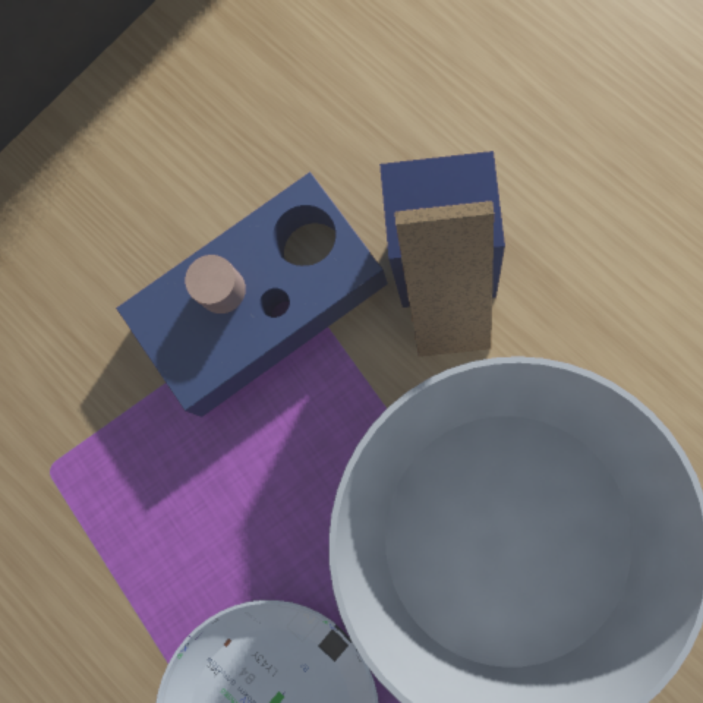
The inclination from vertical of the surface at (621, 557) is 90 deg.
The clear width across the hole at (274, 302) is 2.0 cm.
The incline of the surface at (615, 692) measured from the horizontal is 83 deg.
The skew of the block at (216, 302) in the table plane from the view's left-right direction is 35 deg.
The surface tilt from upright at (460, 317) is 13 deg.
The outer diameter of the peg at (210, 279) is 3.1 cm.
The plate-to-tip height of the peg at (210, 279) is 2.8 cm.
